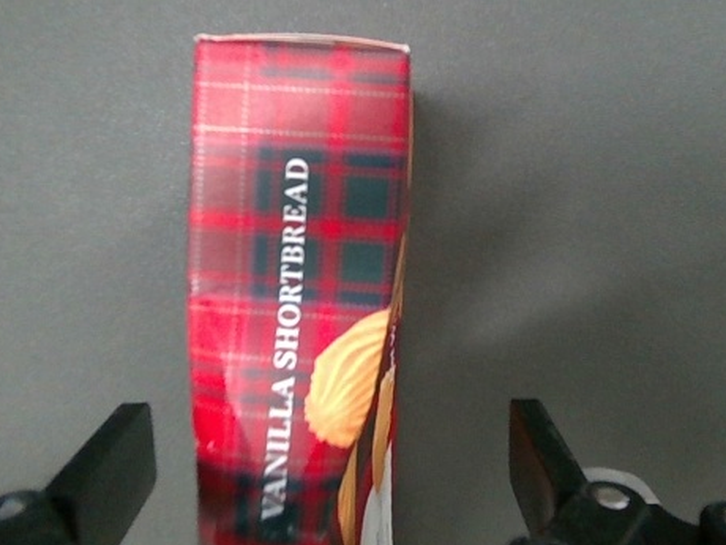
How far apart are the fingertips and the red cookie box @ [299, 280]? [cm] 7
